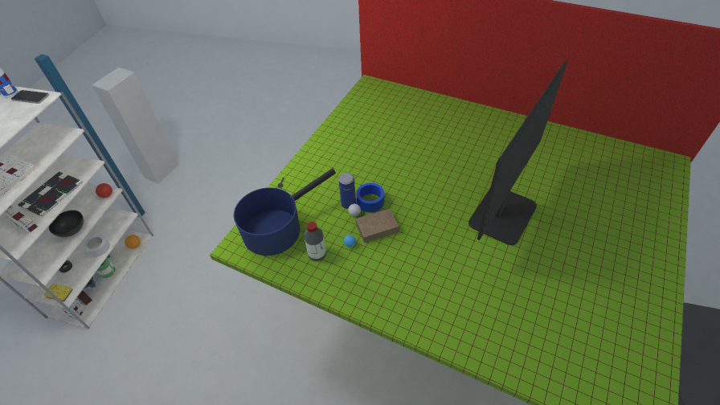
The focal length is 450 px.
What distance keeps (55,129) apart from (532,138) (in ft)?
6.783

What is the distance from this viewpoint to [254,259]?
1467mm

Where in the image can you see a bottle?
[314, 242]

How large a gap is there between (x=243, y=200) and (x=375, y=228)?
0.445 m

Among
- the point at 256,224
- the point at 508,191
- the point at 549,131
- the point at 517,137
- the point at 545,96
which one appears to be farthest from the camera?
the point at 549,131

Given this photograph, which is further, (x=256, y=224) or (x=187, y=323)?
(x=187, y=323)

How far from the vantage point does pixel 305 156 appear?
1.781 metres

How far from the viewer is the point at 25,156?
78.15 inches

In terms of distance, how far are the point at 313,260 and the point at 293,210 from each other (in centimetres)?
19.7

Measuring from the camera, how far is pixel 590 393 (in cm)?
115.5

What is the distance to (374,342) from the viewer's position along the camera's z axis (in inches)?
87.05

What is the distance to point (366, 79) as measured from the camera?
2.107 meters

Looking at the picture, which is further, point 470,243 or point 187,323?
point 187,323

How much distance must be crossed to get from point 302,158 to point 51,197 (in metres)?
1.238

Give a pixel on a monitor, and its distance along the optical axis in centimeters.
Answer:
(508, 173), 123.8 centimeters

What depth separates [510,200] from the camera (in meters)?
1.576

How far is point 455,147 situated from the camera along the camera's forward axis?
1.780 metres

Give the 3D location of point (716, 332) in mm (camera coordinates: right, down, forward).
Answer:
(1339, 488, 1704)

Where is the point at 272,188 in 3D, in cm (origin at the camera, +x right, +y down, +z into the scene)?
(-29.4, -4.7, 151.6)

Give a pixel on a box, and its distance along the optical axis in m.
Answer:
[377,225], 1.498 m
